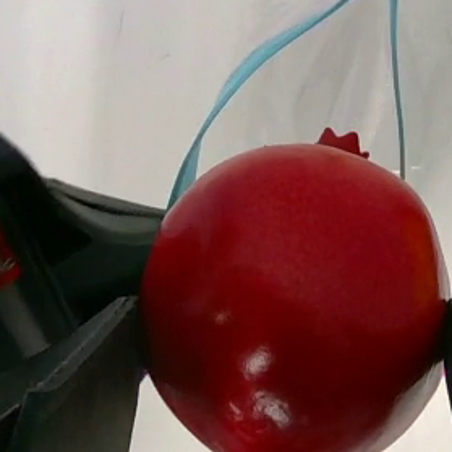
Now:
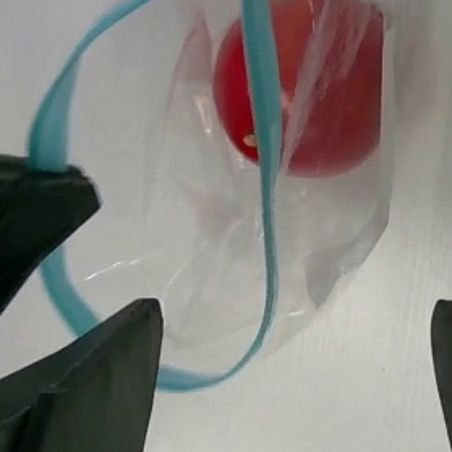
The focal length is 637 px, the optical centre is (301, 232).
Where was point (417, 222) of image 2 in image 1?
out of view
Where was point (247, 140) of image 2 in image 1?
moved
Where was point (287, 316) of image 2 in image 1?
hidden
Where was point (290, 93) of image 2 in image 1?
moved
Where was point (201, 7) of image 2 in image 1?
[302, 75]
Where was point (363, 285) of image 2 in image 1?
hidden
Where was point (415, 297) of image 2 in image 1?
out of view
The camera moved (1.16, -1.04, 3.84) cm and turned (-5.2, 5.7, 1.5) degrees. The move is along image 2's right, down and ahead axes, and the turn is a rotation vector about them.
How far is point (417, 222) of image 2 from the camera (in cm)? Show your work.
Match in image 1: out of view, so can't triangulate
Depth: about 29.5 cm
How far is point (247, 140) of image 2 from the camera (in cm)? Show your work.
Match in image 1: it moved, so can't triangulate
Depth: about 24.9 cm
